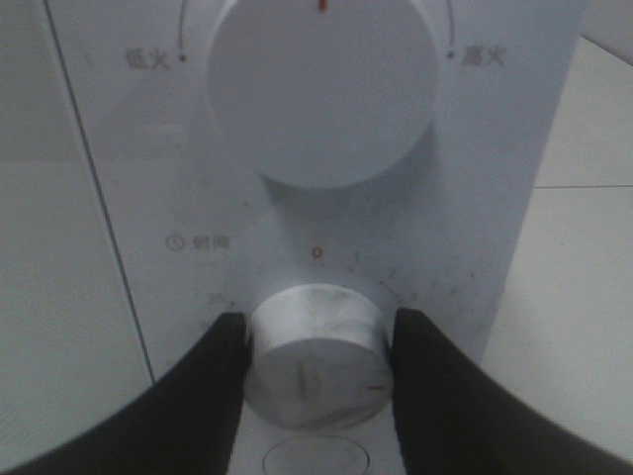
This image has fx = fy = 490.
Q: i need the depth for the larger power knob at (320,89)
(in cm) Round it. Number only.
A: 8
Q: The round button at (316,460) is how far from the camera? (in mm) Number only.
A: 158
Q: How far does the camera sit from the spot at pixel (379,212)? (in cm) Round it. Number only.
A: 12
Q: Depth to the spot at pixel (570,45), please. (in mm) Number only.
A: 96
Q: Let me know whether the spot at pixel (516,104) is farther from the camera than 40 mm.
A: Yes
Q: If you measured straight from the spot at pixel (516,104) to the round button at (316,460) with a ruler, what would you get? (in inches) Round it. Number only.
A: 5
